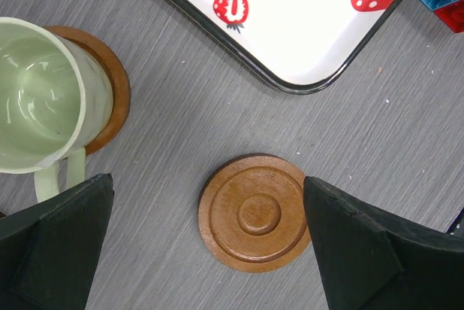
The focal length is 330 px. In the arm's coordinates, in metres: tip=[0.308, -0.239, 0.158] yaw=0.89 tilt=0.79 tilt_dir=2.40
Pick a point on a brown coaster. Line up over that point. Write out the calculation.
Brown coaster: pixel (253, 226)
Spot straight below the gripper: (200, 149)
Error right in the image: about 0.048 m
Error up in the image: about -0.070 m
Image right, in the arm's axes = (cos(yaw), sin(yaw)) = (cos(0.89), sin(0.89)) = (0.629, 0.777)
Image up, in the arm's axes = (-sin(yaw), cos(yaw)) = (-0.777, 0.629)
Move = error right * image right + error up * image up = 0.048 * (0.629, 0.777) + (-0.070) * (-0.777, 0.629) = (0.085, -0.007) m
Target = tip + move = (0.308, -0.239) + (0.085, -0.007) = (0.393, -0.246) m
Distance to move = sqrt(0.085^2 + (-0.007)^2) = 0.085 m
Lined up to begin with (within 0.02 m)? 0.085 >= 0.02, so no
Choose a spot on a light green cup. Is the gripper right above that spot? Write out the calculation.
Light green cup: pixel (21, 91)
Spot straight below the gripper: (200, 149)
Error right in the image: about -0.146 m
Error up in the image: about 0.050 m
Image right, in the arm's axes = (cos(yaw), sin(yaw)) = (cos(0.89), sin(0.89)) = (0.629, 0.777)
Image up, in the arm's axes = (-sin(yaw), cos(yaw)) = (-0.777, 0.629)
Move = error right * image right + error up * image up = -0.146 * (0.629, 0.777) + 0.050 * (-0.777, 0.629) = (-0.131, -0.082) m
Target = tip + move = (0.308, -0.239) + (-0.131, -0.082) = (0.177, -0.321) m
Distance to move = sqrt((-0.131)^2 + (-0.082)^2) = 0.155 m
Lined up (within 0.02 m)? 0.155 >= 0.02, so no
